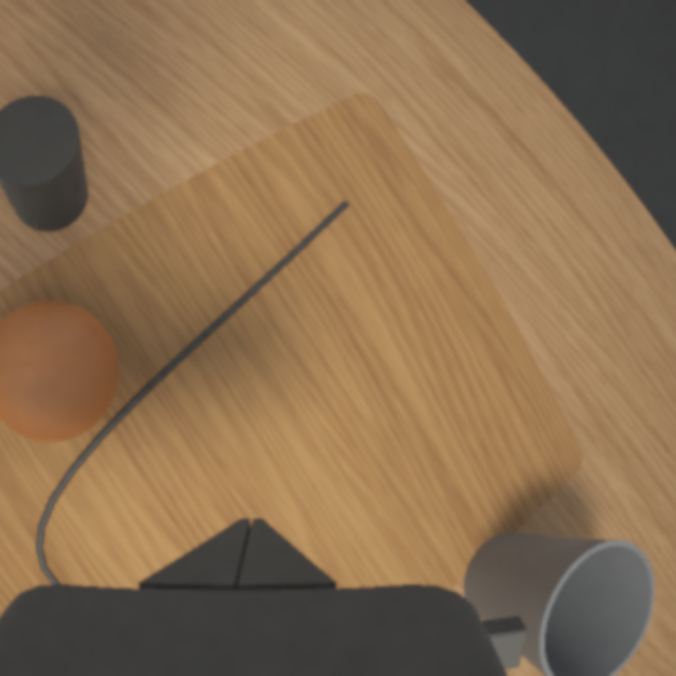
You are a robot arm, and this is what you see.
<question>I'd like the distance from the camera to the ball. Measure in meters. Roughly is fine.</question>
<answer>0.24 m</answer>
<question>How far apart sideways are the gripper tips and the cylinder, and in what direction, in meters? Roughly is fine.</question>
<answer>0.10 m to the left</answer>
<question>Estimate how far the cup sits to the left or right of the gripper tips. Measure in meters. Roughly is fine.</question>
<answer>0.19 m to the right</answer>
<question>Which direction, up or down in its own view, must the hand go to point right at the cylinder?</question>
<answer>up</answer>
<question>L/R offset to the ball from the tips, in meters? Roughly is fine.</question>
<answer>0.09 m to the left</answer>
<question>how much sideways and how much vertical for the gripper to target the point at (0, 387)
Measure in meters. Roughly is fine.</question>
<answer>0.11 m to the left / 0.02 m up</answer>
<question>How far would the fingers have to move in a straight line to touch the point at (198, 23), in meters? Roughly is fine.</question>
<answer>0.31 m</answer>
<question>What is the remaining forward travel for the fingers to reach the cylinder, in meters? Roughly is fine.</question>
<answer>0.10 m</answer>
